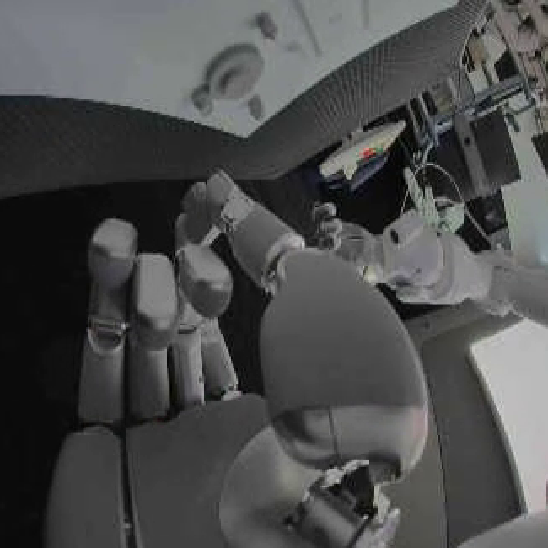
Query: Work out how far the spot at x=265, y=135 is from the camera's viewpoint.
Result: 41.3 cm.
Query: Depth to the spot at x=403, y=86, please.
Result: 43.4 cm.
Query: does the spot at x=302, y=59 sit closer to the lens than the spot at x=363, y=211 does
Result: Yes.
